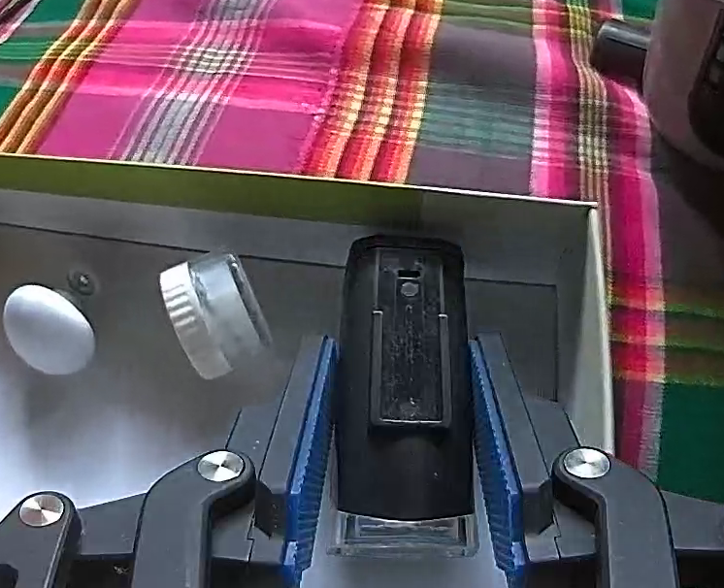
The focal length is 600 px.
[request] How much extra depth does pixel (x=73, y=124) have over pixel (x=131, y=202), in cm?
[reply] 4.5
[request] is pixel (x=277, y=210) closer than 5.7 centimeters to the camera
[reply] No.
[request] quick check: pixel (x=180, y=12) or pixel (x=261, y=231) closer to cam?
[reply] pixel (x=261, y=231)
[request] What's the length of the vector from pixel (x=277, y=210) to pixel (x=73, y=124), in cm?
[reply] 10.6
